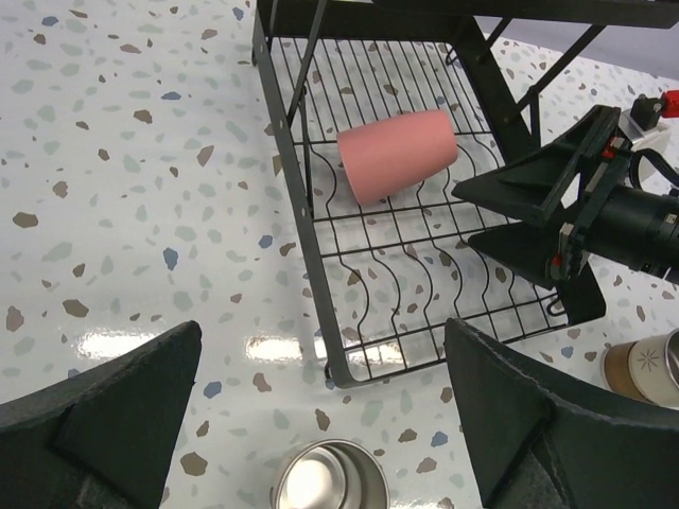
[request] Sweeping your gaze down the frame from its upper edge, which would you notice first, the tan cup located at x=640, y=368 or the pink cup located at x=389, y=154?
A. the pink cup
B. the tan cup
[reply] A
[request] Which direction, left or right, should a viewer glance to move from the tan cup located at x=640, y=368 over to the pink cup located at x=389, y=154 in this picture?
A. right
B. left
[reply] B
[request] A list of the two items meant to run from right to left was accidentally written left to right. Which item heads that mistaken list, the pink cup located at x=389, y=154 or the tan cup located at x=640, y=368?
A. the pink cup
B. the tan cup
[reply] A
